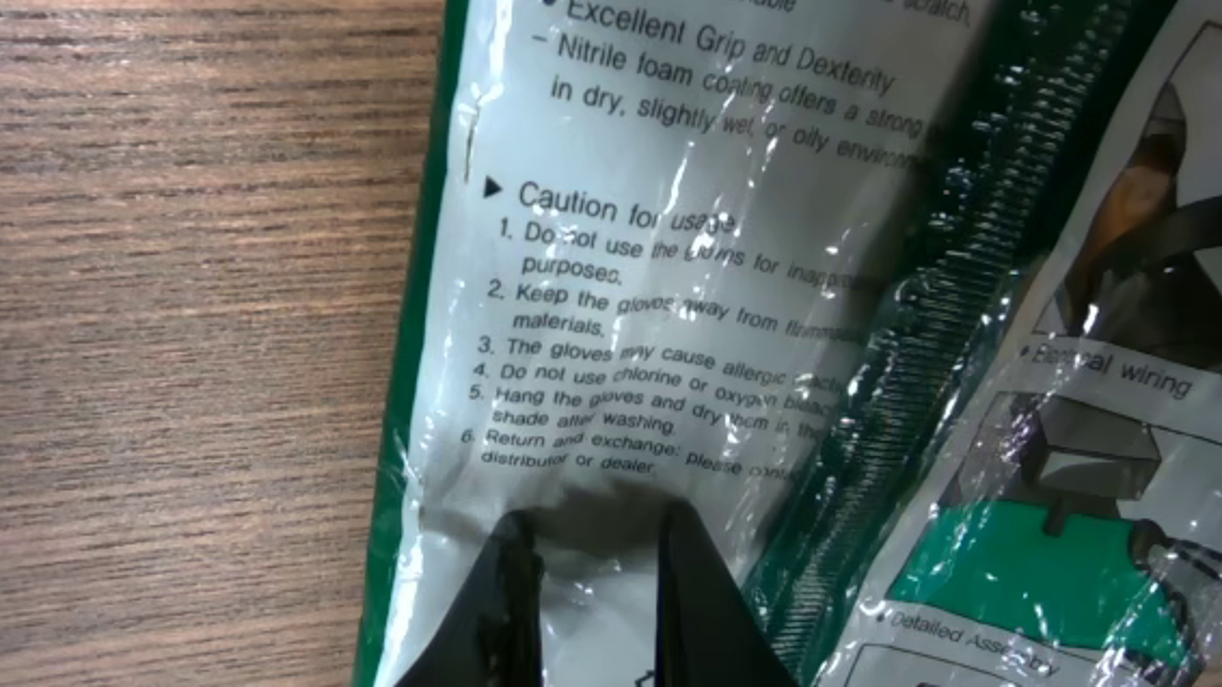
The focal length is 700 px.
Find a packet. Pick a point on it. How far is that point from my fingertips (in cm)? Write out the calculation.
Where the fingertips would meet: at (609, 547), depth ≈ 9.5 cm
Packet: at (704, 63), depth ≈ 6.9 cm
Forward = object depth - fingertip depth = 6.9 - 9.5 = -2.6 cm
Right of the fingertips ≈ 1.0 cm
Down from the fingertips ≈ -5.7 cm
Distance = √(forward² + right² + down²) = √((-2.6)² + 1.0² + (-5.7)²) = 6.3 cm
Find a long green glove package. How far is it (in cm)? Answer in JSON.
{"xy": [858, 273], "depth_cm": 8.1}
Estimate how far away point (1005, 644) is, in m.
0.105
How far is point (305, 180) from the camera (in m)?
0.077
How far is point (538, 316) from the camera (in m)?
0.077
